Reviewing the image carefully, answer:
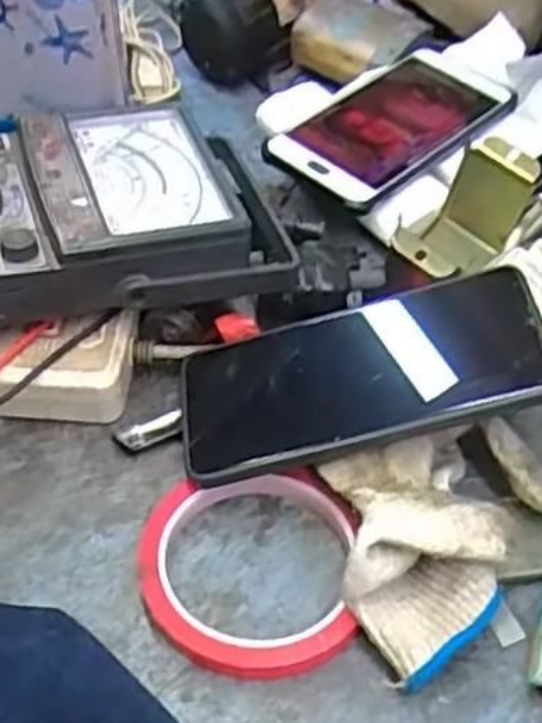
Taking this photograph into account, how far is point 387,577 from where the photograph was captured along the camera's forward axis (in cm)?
33.4

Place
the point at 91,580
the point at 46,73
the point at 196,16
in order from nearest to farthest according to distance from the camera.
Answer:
the point at 91,580 → the point at 46,73 → the point at 196,16

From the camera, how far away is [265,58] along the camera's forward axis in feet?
2.06

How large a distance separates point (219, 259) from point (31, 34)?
0.16 meters

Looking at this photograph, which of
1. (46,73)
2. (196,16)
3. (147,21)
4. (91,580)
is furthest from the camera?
(147,21)

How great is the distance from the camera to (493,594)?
13.51 inches

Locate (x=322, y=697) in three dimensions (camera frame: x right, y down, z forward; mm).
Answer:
(20, 131, 340)

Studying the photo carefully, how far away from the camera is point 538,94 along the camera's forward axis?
1.753 feet

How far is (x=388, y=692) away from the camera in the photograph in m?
0.34

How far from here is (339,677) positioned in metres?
0.34

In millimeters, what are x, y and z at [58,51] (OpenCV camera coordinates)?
(-109, -157, 470)

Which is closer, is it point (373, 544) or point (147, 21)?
point (373, 544)

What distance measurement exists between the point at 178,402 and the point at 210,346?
3.2 centimetres

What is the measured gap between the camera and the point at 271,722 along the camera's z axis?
0.33m

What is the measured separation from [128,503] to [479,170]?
25.4 cm

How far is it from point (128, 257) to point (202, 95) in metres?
0.27

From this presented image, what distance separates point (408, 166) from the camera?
1.694 feet

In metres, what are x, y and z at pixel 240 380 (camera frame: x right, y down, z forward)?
(-0.015, 0.010, 0.437)

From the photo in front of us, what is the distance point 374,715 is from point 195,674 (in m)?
0.07

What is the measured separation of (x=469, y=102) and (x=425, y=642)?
358 millimetres

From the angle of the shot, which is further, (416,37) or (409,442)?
(416,37)

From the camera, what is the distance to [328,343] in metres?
0.43
